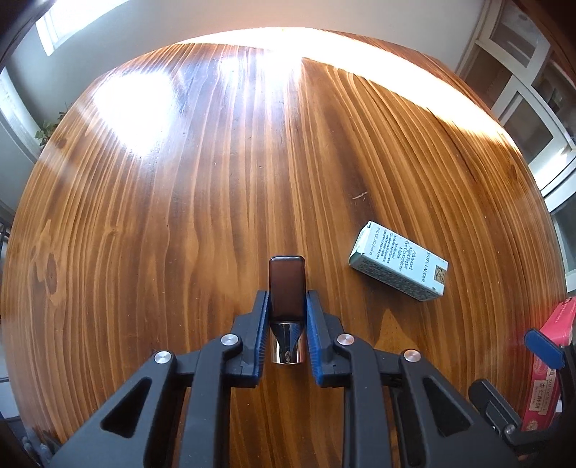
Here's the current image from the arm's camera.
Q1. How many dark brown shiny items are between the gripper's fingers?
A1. One

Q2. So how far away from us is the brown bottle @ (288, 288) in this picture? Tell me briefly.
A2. Roughly 11.3 centimetres from the viewpoint.

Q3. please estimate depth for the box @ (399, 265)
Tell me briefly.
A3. About 11.3 centimetres from the camera.

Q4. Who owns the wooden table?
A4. Can't tell from the photo

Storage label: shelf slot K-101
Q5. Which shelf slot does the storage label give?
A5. K-101

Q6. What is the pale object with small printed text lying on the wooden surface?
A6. A small box

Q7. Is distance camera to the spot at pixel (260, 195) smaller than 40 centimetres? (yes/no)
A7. yes

